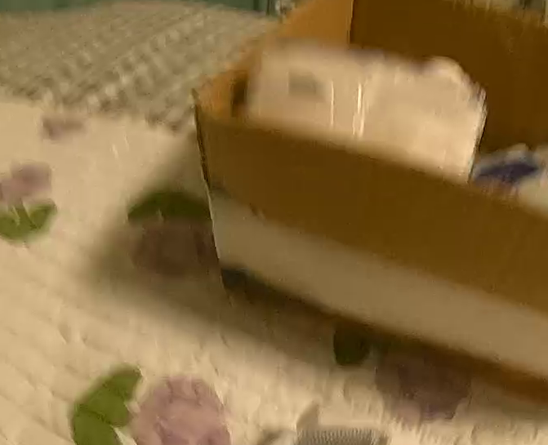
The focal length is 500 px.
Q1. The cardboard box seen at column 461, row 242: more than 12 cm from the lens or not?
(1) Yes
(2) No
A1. 1

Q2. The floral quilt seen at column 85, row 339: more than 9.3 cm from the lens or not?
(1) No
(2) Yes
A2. 2

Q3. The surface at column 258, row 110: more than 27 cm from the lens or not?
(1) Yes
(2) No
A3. 2

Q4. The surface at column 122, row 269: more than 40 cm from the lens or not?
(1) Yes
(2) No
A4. 2

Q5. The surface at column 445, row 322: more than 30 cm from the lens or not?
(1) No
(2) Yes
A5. 1

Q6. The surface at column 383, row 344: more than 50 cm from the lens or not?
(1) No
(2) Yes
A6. 1

